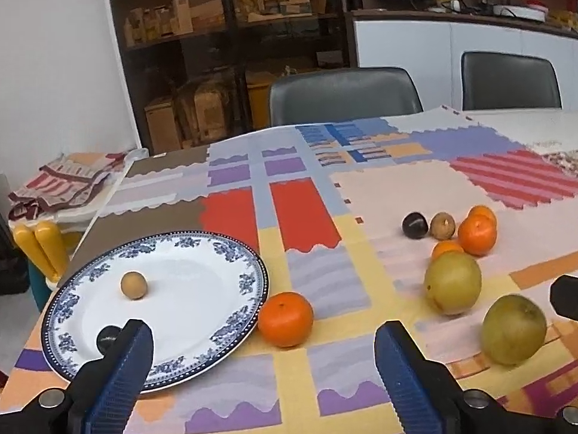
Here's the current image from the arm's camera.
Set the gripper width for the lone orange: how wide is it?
0.040 m
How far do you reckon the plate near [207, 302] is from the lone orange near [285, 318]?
0.091 m
